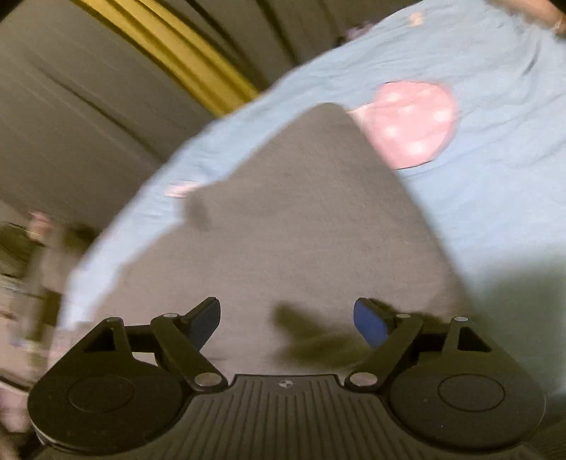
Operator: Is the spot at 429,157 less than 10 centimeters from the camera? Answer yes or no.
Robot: no
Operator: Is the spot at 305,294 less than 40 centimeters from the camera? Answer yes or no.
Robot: yes
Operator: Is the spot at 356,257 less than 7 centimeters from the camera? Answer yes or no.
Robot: no
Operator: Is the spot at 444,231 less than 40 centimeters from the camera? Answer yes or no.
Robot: yes
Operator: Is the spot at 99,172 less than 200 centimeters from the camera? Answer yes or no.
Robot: yes
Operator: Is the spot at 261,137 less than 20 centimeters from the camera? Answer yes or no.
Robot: no
